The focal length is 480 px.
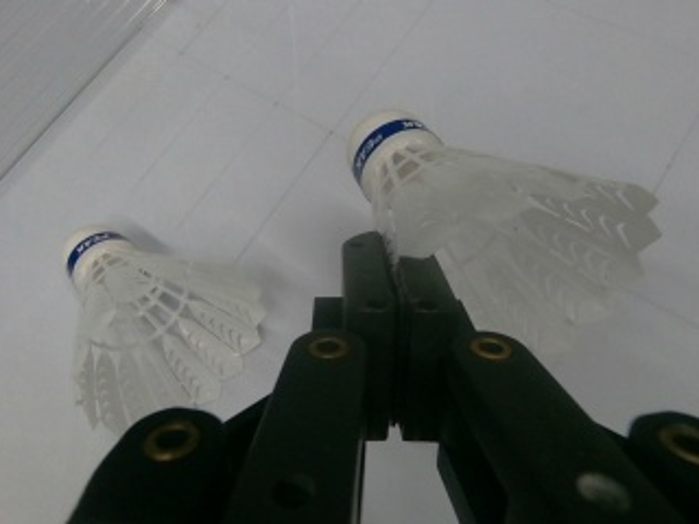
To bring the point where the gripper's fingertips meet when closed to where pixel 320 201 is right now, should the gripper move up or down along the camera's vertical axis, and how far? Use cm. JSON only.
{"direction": "up", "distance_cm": 3.3}

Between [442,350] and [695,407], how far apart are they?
125mm

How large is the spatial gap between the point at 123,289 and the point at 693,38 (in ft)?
0.812

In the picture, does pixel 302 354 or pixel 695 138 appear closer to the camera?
pixel 302 354

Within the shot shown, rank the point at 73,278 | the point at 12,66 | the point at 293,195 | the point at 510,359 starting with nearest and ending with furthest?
the point at 510,359 < the point at 73,278 < the point at 293,195 < the point at 12,66

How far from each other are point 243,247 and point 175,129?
0.225 feet

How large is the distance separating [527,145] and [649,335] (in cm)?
8.3

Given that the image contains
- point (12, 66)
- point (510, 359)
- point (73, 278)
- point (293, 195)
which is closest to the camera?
point (510, 359)

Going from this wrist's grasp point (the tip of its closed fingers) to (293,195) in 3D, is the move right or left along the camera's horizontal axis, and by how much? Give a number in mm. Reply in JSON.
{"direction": "left", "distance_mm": 31}

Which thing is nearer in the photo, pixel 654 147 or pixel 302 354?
pixel 302 354

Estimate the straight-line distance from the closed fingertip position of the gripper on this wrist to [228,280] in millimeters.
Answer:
90

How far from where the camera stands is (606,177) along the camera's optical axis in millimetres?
181

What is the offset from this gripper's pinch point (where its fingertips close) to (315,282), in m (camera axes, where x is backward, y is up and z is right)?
(-0.070, 0.001, -0.021)

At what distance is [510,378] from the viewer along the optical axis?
0.223 ft

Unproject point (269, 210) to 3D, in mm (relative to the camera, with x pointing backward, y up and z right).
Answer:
(-195, 21, -33)

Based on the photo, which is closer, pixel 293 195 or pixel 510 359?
pixel 510 359

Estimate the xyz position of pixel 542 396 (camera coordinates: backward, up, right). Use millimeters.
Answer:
(-64, -18, 26)

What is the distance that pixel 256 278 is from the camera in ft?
0.612

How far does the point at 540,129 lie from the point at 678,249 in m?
0.067

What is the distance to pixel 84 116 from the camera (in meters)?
0.222

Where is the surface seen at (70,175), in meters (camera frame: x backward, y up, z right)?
(-0.213, 0.039, -0.127)

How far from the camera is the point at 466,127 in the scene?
19.5cm

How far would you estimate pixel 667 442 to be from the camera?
0.058 m

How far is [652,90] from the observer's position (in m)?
0.191

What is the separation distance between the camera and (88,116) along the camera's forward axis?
8.71 inches

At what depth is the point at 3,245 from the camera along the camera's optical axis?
0.205 meters

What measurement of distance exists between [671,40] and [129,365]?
0.253 m
